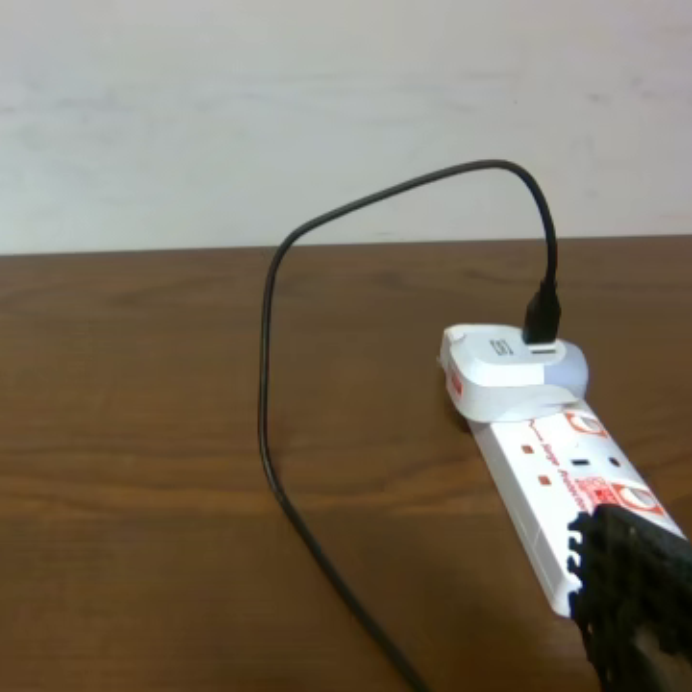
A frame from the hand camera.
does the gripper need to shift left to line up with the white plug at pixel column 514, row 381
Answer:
No
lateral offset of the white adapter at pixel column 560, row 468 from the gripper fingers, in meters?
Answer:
0.145 meters right
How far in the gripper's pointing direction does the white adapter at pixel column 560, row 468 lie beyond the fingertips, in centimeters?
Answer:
17.4 centimeters
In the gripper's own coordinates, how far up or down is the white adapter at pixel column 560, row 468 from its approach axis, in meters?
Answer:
0.106 meters down
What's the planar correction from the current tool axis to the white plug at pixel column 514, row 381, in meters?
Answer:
0.134 meters right; 0.081 meters down
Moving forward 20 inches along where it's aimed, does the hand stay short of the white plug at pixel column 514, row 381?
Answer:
No
